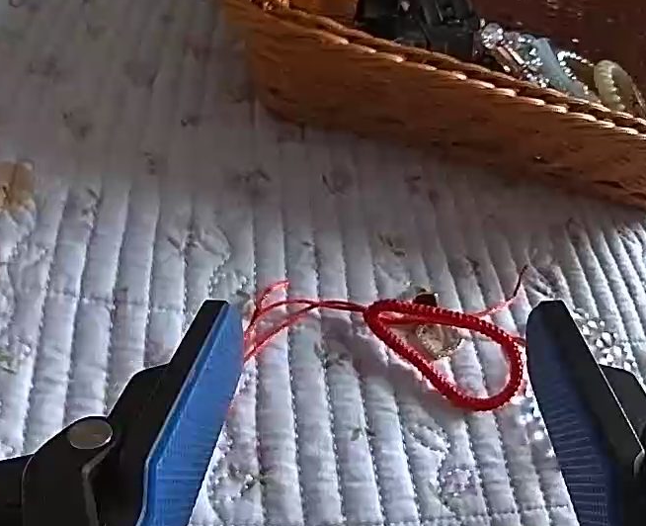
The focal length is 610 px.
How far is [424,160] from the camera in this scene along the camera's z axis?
264 millimetres

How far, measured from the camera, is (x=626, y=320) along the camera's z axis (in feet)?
0.784

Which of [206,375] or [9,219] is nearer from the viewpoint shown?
[206,375]

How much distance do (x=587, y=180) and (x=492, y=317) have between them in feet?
0.325

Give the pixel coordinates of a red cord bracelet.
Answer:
(452, 352)

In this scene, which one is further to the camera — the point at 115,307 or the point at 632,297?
the point at 632,297

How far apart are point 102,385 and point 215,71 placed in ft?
0.499

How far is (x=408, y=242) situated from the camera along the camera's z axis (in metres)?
0.232

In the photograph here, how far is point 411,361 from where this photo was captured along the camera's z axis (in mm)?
195

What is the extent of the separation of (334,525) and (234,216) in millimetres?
109

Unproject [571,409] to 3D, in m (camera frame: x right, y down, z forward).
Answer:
(0.039, 0.025, 0.091)

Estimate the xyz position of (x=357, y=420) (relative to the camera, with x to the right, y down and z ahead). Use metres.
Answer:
(0.009, 0.048, 0.181)

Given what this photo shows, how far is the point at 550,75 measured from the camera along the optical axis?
0.295 m

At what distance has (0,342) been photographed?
0.158 m

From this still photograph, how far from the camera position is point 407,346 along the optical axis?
195 mm

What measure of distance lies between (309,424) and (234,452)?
2.4cm

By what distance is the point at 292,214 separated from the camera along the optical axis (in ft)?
0.728

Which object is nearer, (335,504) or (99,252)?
(335,504)

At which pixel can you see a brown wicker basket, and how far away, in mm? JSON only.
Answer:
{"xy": [502, 130], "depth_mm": 238}
